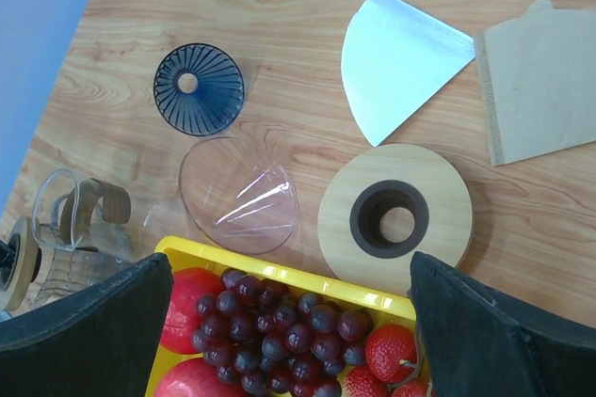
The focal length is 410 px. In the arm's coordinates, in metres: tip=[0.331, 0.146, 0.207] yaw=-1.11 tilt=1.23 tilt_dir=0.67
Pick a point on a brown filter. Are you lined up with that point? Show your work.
Brown filter: at (573, 75)
Going straight down, the gripper lands at: (386, 294)
Offset right in the image ≈ 0.127 m
Offset up in the image ≈ 0.142 m
Image right, in the arm's axes = (cos(yaw), sin(yaw)) = (cos(-1.11), sin(-1.11)) = (0.445, -0.896)
Image up, in the arm's axes = (-sin(yaw), cos(yaw)) = (0.896, 0.445)
Move = offset right × image right + offset up × image up = 0.127 × (0.445, -0.896) + 0.142 × (0.896, 0.445) = (0.184, -0.051) m
Goal = tip + move = (0.331, 0.146) + (0.184, -0.051) = (0.515, 0.095) m
Length of the move = √(0.184² + (-0.051)²) = 0.191 m
Lined up (within 0.02 m)? 0.191 ≥ 0.02, so no
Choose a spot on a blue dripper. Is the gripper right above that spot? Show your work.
Blue dripper: at (200, 87)
Going straight down, the gripper lands at: (386, 294)
Offset right in the image ≈ -0.217 m
Offset up in the image ≈ 0.252 m
Image right, in the arm's axes = (cos(yaw), sin(yaw)) = (cos(-1.11), sin(-1.11)) = (0.445, -0.896)
Image up, in the arm's axes = (-sin(yaw), cos(yaw)) = (0.896, 0.445)
Move = offset right × image right + offset up × image up = -0.217 × (0.445, -0.896) + 0.252 × (0.896, 0.445) = (0.129, 0.307) m
Goal = tip + move = (0.331, 0.146) + (0.129, 0.307) = (0.460, 0.453) m
Length of the move = √(0.129² + 0.307²) = 0.333 m
Lined up (within 0.02 m)? 0.333 ≥ 0.02, so no
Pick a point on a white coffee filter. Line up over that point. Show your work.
White coffee filter: at (396, 62)
Going straight down, the gripper lands at: (386, 294)
Offset right in the image ≈ 0.011 m
Offset up in the image ≈ 0.195 m
Image right, in the arm's axes = (cos(yaw), sin(yaw)) = (cos(-1.11), sin(-1.11)) = (0.445, -0.896)
Image up, in the arm's axes = (-sin(yaw), cos(yaw)) = (0.896, 0.445)
Move = offset right × image right + offset up × image up = 0.011 × (0.445, -0.896) + 0.195 × (0.896, 0.445) = (0.180, 0.077) m
Goal = tip + move = (0.331, 0.146) + (0.180, 0.077) = (0.511, 0.223) m
Length of the move = √(0.180² + 0.077²) = 0.196 m
Already lined up (within 0.02 m)? 0.196 ≥ 0.02, so no
